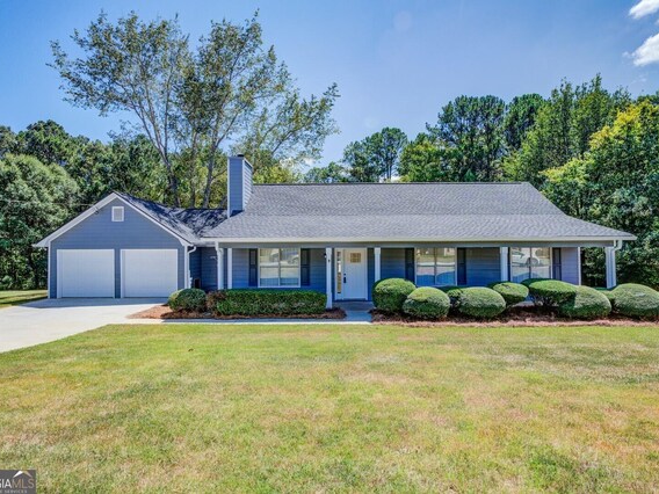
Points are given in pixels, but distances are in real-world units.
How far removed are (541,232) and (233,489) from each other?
42.8 feet

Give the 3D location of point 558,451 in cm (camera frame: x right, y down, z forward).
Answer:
(217, 194, 351)

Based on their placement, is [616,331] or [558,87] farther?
[558,87]

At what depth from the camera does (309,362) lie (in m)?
6.53

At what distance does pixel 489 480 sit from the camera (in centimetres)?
308

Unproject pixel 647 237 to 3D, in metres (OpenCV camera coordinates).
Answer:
(14.25, -0.44, 16.58)

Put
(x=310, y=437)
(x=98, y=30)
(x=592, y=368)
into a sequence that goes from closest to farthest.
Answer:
(x=310, y=437) → (x=592, y=368) → (x=98, y=30)

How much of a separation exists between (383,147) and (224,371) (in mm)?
39297

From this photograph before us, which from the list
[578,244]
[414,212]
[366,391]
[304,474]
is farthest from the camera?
[414,212]

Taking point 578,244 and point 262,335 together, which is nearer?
point 262,335

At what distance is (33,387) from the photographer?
17.6 ft

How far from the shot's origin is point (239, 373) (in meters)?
5.89

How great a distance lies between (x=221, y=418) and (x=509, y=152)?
35.6 metres

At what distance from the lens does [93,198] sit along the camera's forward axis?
2686 cm

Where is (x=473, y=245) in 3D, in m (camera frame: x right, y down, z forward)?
(4.97, -0.06, 12.81)

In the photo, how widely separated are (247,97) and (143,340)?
19859 mm

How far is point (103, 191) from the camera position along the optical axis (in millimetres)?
27055

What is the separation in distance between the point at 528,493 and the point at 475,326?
24.5ft

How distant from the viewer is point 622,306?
10.6 metres

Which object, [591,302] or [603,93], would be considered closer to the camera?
[591,302]

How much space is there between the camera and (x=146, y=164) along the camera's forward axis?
29.3 m

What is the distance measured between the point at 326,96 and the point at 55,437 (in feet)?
82.7

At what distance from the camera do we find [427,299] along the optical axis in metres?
10.5
